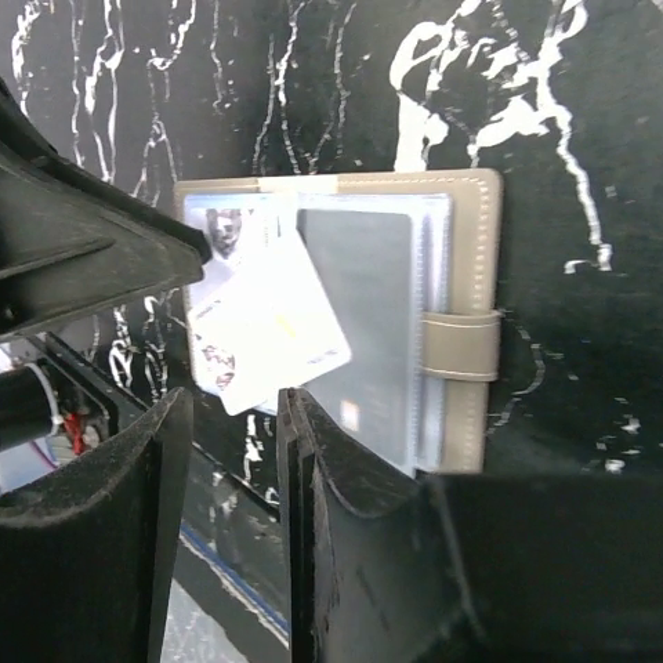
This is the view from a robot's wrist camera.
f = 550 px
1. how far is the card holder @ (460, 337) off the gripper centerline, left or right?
Estimate: 6.8 centimeters to the right.
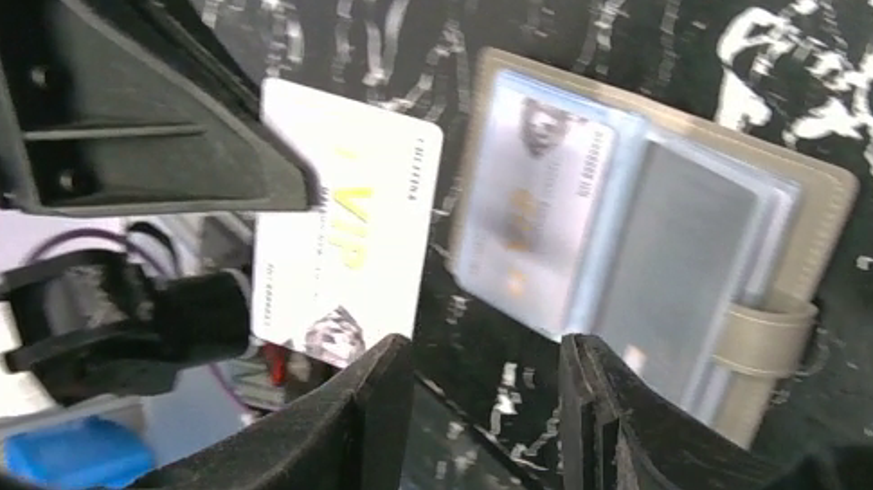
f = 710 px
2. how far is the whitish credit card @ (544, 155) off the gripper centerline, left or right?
Estimate: 1.8 centimeters to the right.
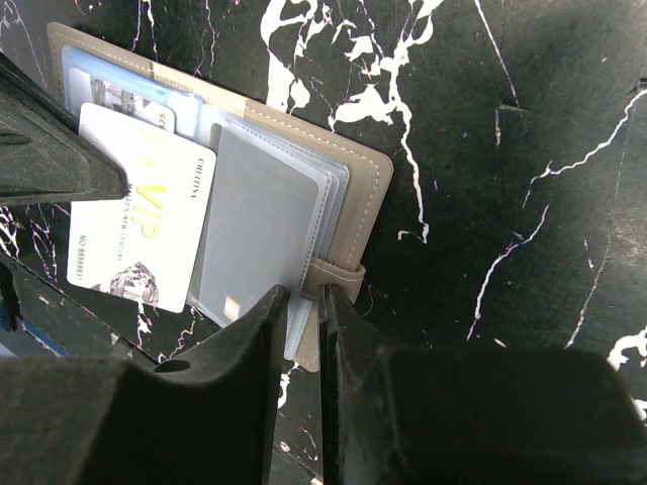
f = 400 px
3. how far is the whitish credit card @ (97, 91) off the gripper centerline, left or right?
Estimate: 8.1 centimeters to the left.
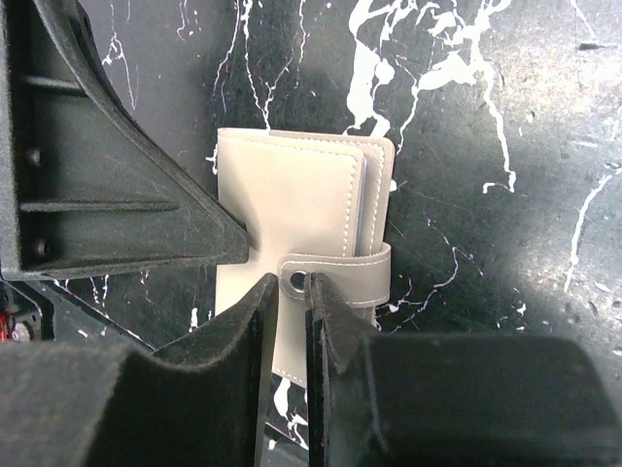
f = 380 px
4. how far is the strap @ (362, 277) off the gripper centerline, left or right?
Estimate: 2.7 centimeters to the right.
